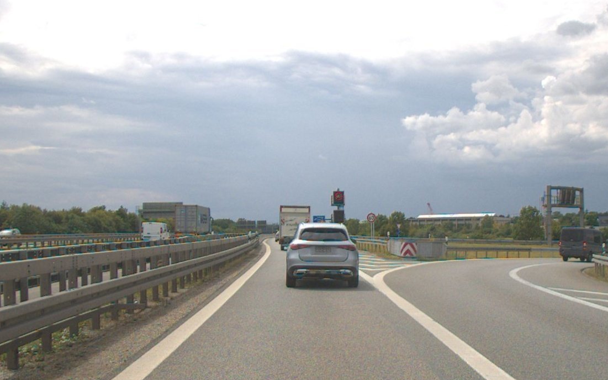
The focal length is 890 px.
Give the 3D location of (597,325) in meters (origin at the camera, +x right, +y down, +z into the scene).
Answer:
(4.70, 2.07, 14.07)

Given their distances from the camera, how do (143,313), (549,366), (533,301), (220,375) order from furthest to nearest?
(533,301) → (143,313) → (549,366) → (220,375)

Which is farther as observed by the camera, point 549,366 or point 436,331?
point 436,331

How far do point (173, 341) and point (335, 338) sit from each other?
220cm

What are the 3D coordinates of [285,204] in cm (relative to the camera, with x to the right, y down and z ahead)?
(-131, 103, 6382)

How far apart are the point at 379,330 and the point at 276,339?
177cm

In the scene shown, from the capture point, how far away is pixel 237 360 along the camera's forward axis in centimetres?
1021

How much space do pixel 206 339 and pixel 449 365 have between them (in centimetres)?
374

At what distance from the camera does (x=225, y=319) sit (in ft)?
48.9

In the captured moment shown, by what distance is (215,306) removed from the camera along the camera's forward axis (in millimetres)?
17203

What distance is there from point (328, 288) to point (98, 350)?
37.3ft

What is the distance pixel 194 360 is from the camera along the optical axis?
10213 millimetres

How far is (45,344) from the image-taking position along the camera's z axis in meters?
11.9

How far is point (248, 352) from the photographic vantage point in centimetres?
1082

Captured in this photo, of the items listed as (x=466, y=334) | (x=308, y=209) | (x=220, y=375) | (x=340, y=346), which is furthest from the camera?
(x=308, y=209)

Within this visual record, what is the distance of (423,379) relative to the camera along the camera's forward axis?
8882mm

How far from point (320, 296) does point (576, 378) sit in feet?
35.8

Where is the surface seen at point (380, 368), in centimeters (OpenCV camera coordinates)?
(82, 184, 951)

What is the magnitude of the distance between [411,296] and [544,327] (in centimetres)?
618

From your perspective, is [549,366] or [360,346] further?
[360,346]

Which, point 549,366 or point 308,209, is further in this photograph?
point 308,209

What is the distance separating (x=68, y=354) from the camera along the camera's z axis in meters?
11.1

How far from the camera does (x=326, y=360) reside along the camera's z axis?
10201mm
